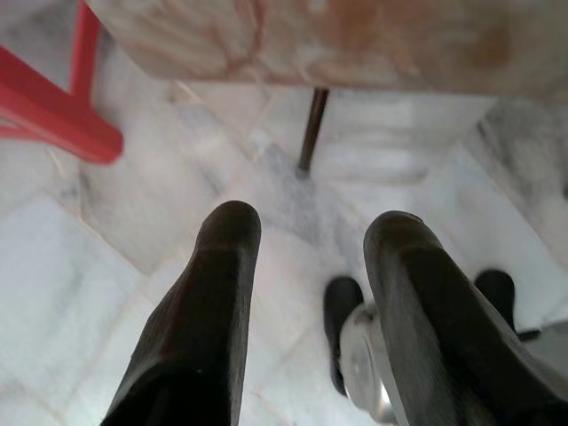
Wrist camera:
Of the surface at 448,61 and the surface at 84,78, is the latter farther from the camera? Yes or no? Answer: Yes
How much distance separates the camera from the surface at 232,123? [centimeters] Roughly is fine. Answer: 68 cm, roughly.
Give me the direct distance from the surface at 477,53 to the surface at 88,194. [centimeters] Roughly is fine. Answer: 66 cm or so.
Find the depth of the surface at 333,330. [centimeters] Roughly is fine. Answer: Depth: 60 cm.
Give the depth of the surface at 128,49 relative to the camera. [centimeters] Roughly is fine. Answer: It's 37 cm away.
